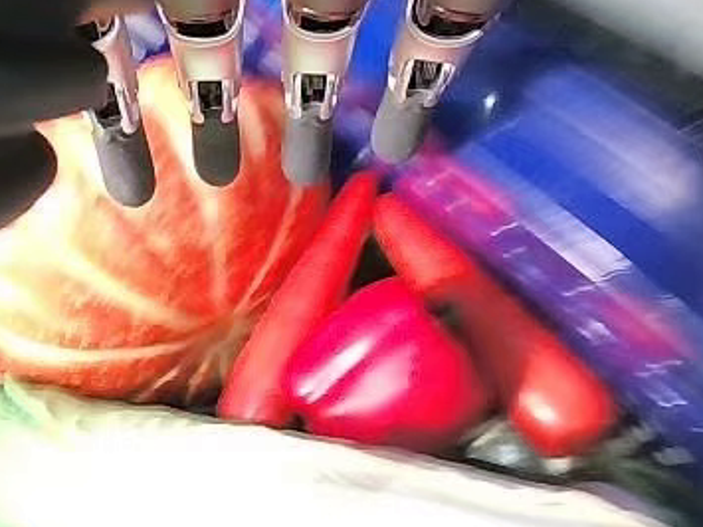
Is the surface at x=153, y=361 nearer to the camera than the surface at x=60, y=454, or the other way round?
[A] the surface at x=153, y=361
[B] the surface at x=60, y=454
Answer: [B]
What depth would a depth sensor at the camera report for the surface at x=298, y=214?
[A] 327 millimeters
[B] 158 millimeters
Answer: [A]
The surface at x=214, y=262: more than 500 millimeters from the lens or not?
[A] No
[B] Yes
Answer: [A]
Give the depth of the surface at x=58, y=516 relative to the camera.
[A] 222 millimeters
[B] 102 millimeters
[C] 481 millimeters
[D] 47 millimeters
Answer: [A]
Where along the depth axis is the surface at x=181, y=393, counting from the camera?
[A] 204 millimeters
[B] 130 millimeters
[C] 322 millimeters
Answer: [C]
